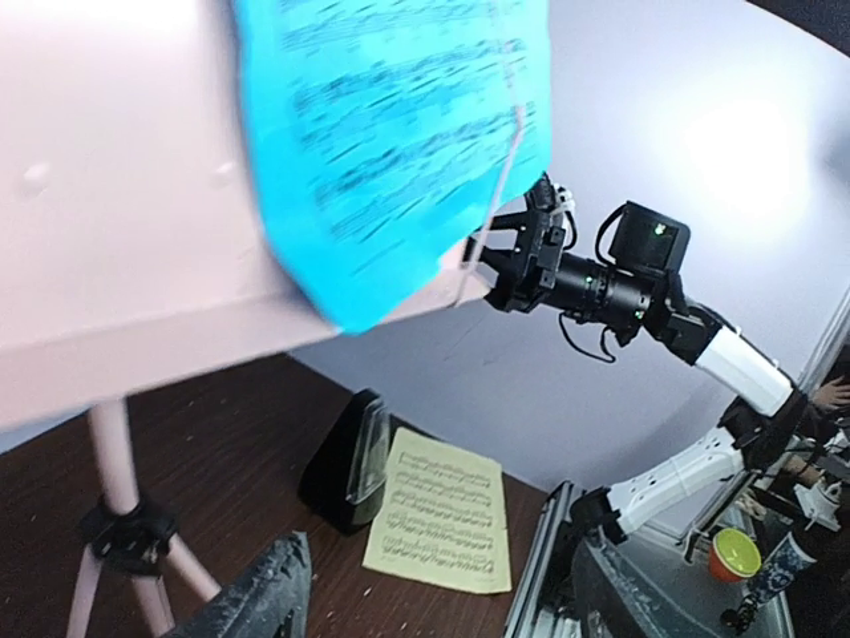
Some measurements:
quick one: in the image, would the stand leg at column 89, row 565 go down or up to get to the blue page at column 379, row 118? up
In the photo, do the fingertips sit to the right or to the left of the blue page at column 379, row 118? right
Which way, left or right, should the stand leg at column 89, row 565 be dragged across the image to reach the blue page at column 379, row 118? right
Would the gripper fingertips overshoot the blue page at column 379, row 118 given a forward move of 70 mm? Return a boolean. false
